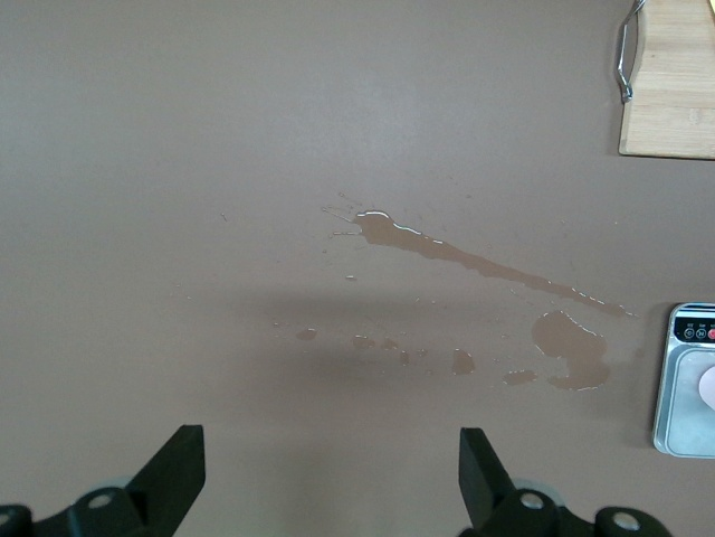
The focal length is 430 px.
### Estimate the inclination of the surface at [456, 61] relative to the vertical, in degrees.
90

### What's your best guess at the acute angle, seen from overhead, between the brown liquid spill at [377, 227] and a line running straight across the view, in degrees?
18

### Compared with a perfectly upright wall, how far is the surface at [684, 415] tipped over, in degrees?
88

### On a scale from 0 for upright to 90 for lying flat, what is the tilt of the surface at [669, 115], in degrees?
88

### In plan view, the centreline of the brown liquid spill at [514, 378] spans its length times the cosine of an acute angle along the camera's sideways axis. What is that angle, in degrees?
9

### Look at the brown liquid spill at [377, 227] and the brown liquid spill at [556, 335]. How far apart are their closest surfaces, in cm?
1.7

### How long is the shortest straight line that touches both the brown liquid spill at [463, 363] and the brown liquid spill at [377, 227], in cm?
10.1

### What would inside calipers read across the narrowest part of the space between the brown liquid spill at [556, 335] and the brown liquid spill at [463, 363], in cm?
8.2

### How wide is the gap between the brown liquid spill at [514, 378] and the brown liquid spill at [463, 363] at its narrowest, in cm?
4.1

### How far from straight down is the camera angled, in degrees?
9

